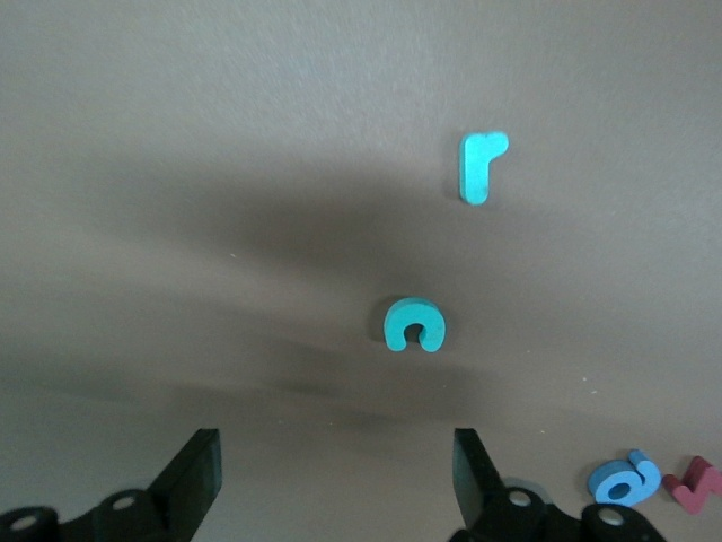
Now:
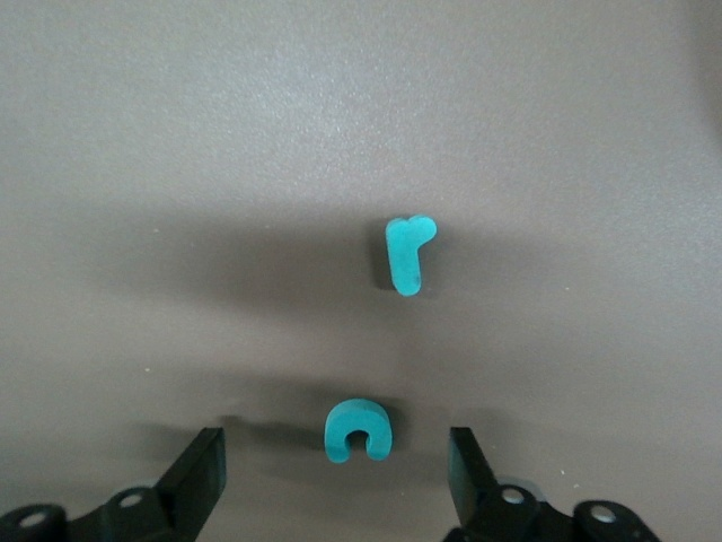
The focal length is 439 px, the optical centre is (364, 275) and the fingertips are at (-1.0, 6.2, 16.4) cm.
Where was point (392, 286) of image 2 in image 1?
[462, 194]
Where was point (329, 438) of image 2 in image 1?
[390, 329]
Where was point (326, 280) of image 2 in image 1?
[403, 185]
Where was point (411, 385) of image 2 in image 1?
[465, 289]
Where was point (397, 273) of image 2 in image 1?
[468, 183]
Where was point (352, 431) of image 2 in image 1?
[411, 323]
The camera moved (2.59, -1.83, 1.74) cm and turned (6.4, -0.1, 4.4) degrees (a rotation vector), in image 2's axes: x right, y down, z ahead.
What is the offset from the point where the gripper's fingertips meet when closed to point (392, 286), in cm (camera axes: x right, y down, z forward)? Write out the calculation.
Same point in image 1: (462, 194)
Lens distortion: small
Corrected for the turn = (462, 194) rotated by (-6.4, 0.1, -4.4) degrees = (457, 237)
Disparity in x = 457 - 392 = 65 px
Pixels from centre = 457 - 364 = 93 px
Depth = (focal length × move right - pixels from centre × move ahead) / disparity = (439 × 2.59 - 93 × 1.74) / 65 = (1137.01 - 161.82) / 65 = 975.19 / 65 = 15.0 cm
Right of the camera = (x - centre x) × depth / focal length = (392 - 364) × 15.0 / 439 = 1.0 cm
Down from the camera = (y - centre y) × depth / focal length = (286 - 275) × 15.0 / 439 = 0.4 cm
From the fingertips = (right, down, depth) - fingertips = (1.0, 0.4, 15.0) - (-1.0, 6.2, 16.4) = (2.0, -5.8, -1.4) cm
If I closed now, would that point be between the fingertips? no
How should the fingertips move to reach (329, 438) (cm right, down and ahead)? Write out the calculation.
Same point in image 1: (390, 329)
Lens distortion: small
Corrected for the turn = (390, 329) rotated by (-6.4, 0.1, -4.4) degrees = (397, 377)
Disparity in x = 397 - 329 = 68 px
Pixels from centre = 397 - 364 = 33 px
Depth = (focal length × move right - pixels from centre × move ahead) / disparity = (439 × 2.59 - 33 × 1.74) / 68 = (1137.01 - 57.42) / 68 = 1079.59 / 68 = 15.9 cm
Right of the camera = (x - centre x) × depth / focal length = (329 - 364) × 15.9 / 439 = -1.3 cm
Down from the camera = (y - centre y) × depth / focal length = (438 - 275) × 15.9 / 439 = 5.9 cm
From the fingertips = (right, down, depth) - fingertips = (-1.3, 5.9, 15.9) - (-1.0, 6.2, 16.4) = (-0.3, -0.3, -0.5) cm
If I closed now, would that point be between the fingertips? yes
